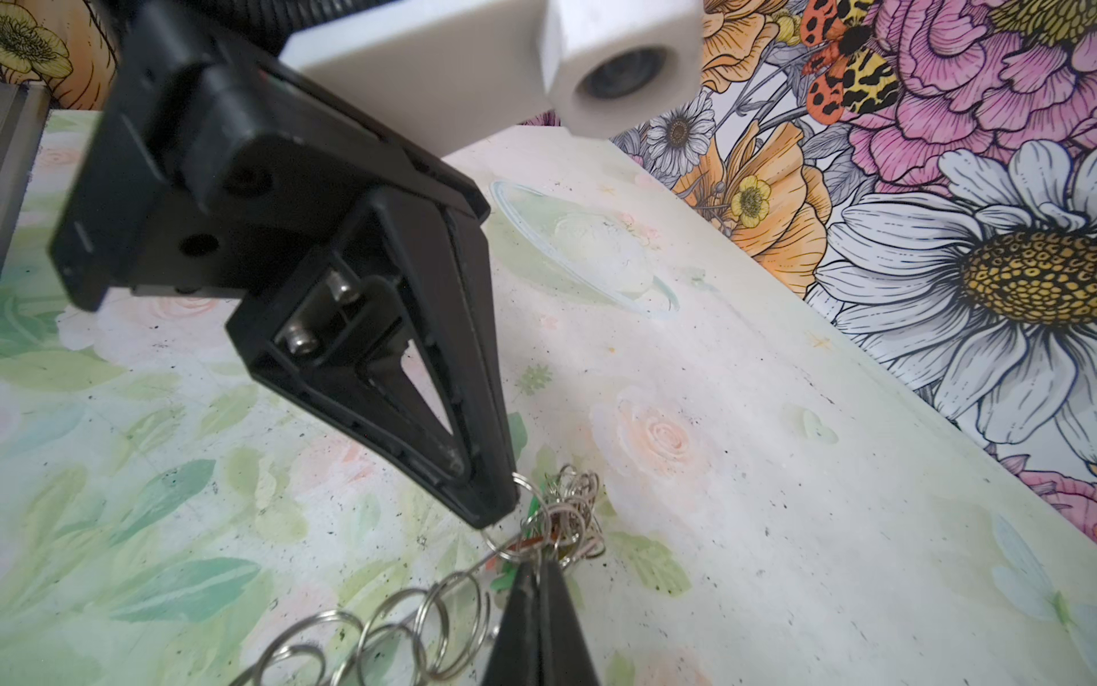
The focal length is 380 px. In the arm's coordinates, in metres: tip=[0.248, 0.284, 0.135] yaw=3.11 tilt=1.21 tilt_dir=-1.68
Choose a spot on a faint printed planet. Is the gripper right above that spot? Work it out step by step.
Faint printed planet: pixel (561, 244)
Spot straight below the gripper: (477, 660)
Gap right in the image ≈ 0.061 m
Gap up in the image ≈ 0.362 m
Image right, in the arm's axes = (cos(yaw), sin(yaw)) = (cos(3.11), sin(3.11)) = (-1.000, 0.032)
Image up, in the arm's axes = (-sin(yaw), cos(yaw)) = (-0.032, -1.000)
Move = gap right × image right + gap up × image up = 0.061 × (-1.000, 0.032) + 0.362 × (-0.032, -1.000) = (-0.073, -0.360) m
Target = tip + move = (0.248, 0.284) + (-0.073, -0.360) = (0.175, -0.076) m
Distance to move = √((-0.073)² + (-0.360)²) = 0.367 m
Lined up (within 0.02 m)? 0.367 ≥ 0.02, so no
